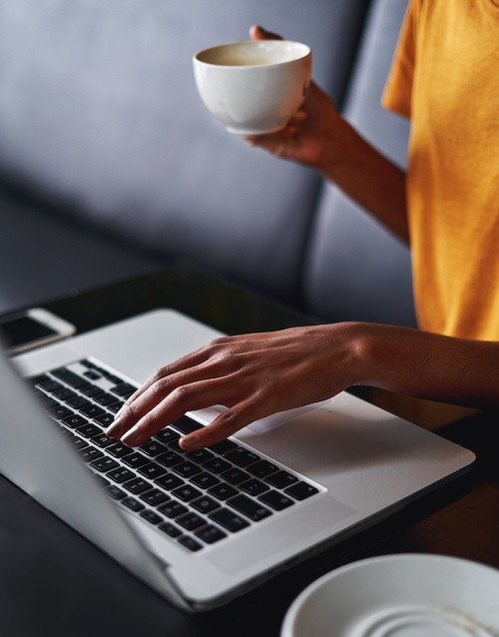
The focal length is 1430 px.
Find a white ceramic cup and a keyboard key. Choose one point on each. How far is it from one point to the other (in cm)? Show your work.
White ceramic cup: pixel (253, 83), depth ≈ 115.9 cm
Keyboard key: pixel (249, 507), depth ≈ 93.9 cm
Difference in the image plane ≈ 31.4 cm
Depth difference = 115.9 − 93.9 = 22.0 cm
Total distance = √(difference in the image plane² + depth difference²) = √(31.4² + 22.0²) = 38.3 cm
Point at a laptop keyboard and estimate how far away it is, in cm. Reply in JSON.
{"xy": [165, 467], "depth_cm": 97.8}
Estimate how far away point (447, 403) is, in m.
1.091
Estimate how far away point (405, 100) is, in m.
1.436
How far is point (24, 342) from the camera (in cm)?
119.1
